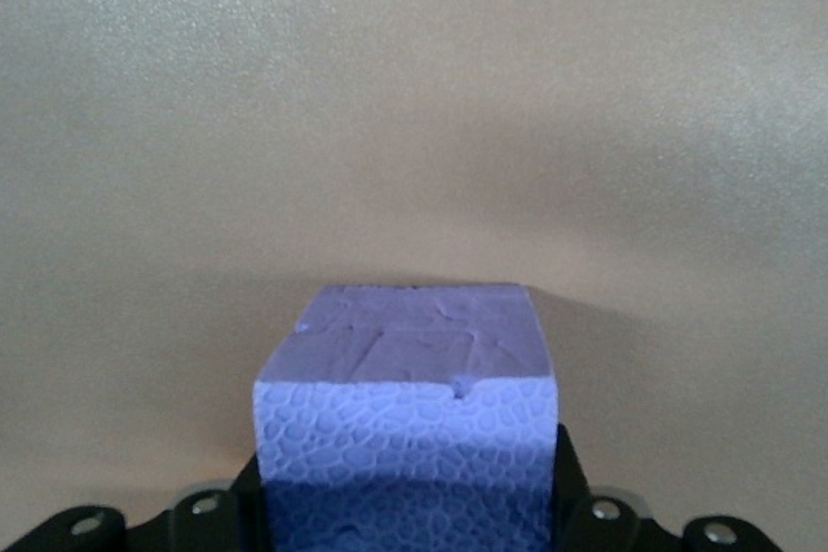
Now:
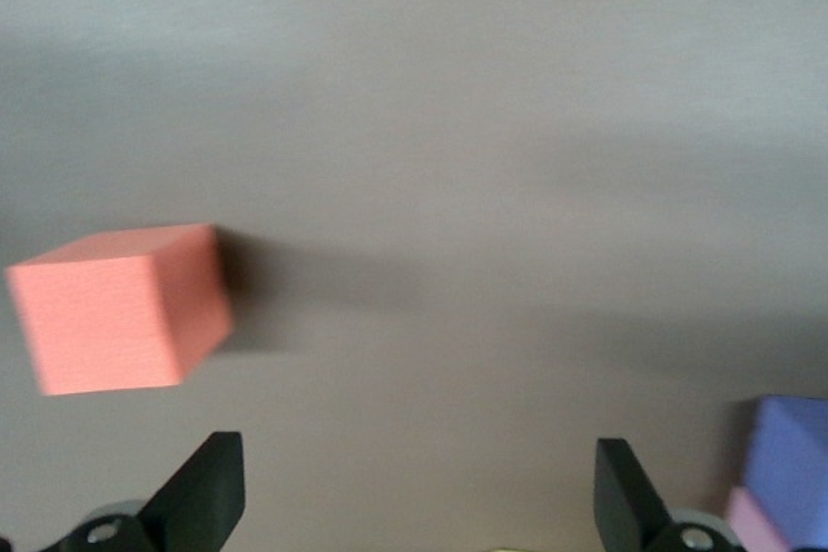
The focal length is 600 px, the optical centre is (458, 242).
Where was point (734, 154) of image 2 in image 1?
out of view
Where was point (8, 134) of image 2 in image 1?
[61, 341]
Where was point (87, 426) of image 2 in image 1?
out of view
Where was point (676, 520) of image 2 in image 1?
on the gripper
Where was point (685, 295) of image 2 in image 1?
out of view
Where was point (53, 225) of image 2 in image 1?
[118, 477]
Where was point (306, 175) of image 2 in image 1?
hidden
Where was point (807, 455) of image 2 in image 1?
out of view
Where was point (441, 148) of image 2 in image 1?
[765, 415]
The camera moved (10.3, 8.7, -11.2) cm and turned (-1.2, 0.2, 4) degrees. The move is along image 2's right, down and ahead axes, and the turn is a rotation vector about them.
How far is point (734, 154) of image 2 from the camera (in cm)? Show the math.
In image 1: out of view, so can't triangulate
Depth ≈ 29.1 cm
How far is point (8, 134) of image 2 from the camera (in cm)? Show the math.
In image 1: (61, 341)
Lens distortion: small
Corrected for the turn = (61, 341) rotated by (1.2, -0.2, -4) degrees = (67, 356)
Disparity in y = 356 − 134 = 222 px
Pixels from centre = 356 − 242 = 114 px
Depth = (focal length × move down − pixels from centre × move ahead) / disparity = (600 × 8.7 − 114 × (-11.2)) / 222 = (5220 − (-1276.8)) / 222 = 6496.8 / 222 = 29.3 cm
